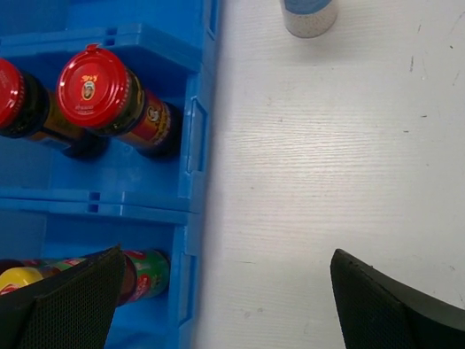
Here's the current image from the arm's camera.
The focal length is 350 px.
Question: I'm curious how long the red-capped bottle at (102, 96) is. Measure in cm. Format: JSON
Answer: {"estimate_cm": 13.2}

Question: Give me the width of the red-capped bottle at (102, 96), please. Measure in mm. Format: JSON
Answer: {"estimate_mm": 56}

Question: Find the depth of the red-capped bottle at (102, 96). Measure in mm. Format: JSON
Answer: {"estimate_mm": 276}

